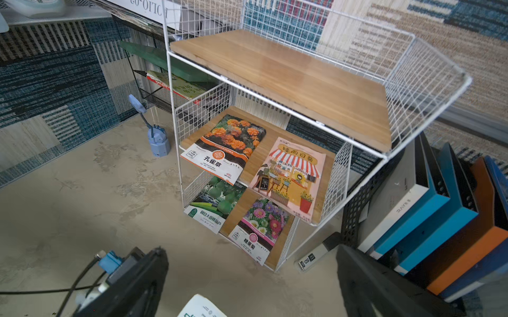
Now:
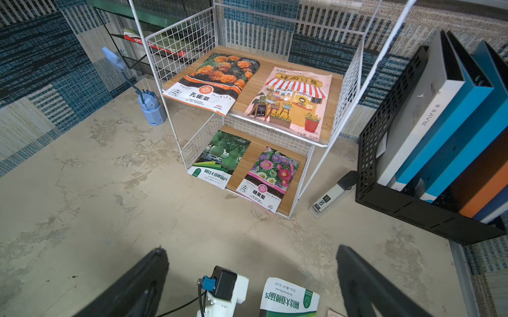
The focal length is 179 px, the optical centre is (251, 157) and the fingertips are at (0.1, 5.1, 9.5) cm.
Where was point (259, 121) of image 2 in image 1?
[262, 194]
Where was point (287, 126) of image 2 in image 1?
[285, 204]
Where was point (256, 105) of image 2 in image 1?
[260, 178]
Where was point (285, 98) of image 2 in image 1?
[285, 173]
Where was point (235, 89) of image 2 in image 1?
[243, 158]
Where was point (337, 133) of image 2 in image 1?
[327, 218]
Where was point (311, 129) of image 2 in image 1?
[305, 209]
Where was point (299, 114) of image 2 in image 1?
[296, 192]
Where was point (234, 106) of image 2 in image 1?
[241, 175]
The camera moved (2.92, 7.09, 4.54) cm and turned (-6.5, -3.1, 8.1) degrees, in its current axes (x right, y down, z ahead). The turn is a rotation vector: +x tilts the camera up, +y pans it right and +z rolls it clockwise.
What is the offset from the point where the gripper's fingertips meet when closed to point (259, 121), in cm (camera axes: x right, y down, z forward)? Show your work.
Same point in image 1: (262, 194)
Lens distortion: small, but non-square pixels can throw off triangulation
Depth by eye ≈ 27.1 cm
Right of the camera ≈ 1.3 cm
Down from the camera ≈ -5.0 cm
From the fingertips = (right, down, depth) − fingertips = (1.3, -5.0, 27.1) − (0.1, 5.1, 9.5) = (1.2, -10.1, 17.6) cm
Between the fingers? no
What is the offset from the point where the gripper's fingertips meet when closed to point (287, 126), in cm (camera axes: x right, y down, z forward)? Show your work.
Same point in image 1: (285, 204)
Lens distortion: small, but non-square pixels can throw off triangulation
Depth by eye ≈ 25.7 cm
Right of the camera ≈ 5.3 cm
Down from the camera ≈ -4.1 cm
From the fingertips = (right, down, depth) − fingertips = (5.3, -4.1, 25.7) − (0.1, 5.1, 9.5) = (5.2, -9.2, 16.2) cm
Between the fingers? no
